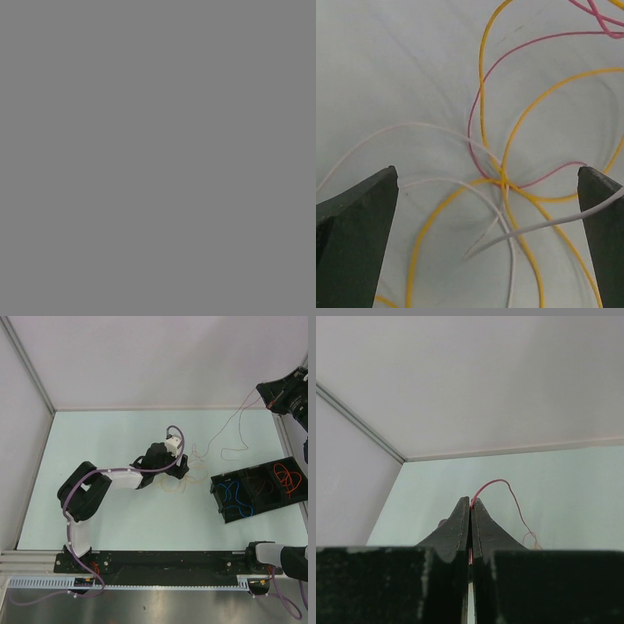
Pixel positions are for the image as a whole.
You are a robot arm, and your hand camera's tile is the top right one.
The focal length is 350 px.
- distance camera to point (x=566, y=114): 0.225 m
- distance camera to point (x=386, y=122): 0.210 m
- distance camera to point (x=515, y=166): 0.214 m
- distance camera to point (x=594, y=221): 0.129 m
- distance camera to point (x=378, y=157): 0.205 m
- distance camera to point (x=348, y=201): 0.109 m
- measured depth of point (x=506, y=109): 0.221 m
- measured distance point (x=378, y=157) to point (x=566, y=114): 0.122 m
